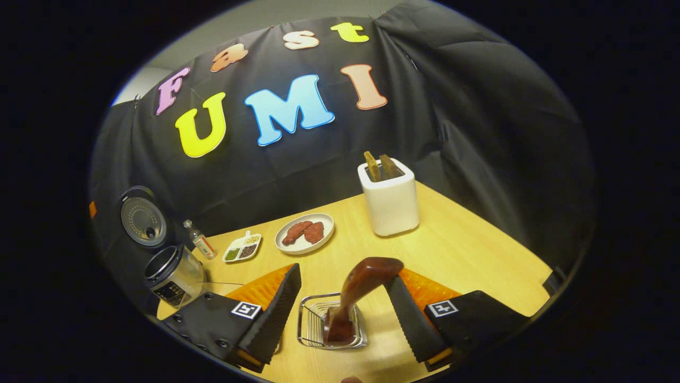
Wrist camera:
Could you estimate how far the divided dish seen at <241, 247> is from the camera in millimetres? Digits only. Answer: 528
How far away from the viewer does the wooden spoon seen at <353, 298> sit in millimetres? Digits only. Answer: 118
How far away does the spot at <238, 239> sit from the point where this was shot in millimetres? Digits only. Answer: 594
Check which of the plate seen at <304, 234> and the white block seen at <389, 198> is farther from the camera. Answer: plate
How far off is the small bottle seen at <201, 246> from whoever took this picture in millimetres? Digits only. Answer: 468
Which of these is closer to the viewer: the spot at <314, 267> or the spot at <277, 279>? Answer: spot at <277, 279>
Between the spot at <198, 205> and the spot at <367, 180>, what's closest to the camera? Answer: spot at <367, 180>
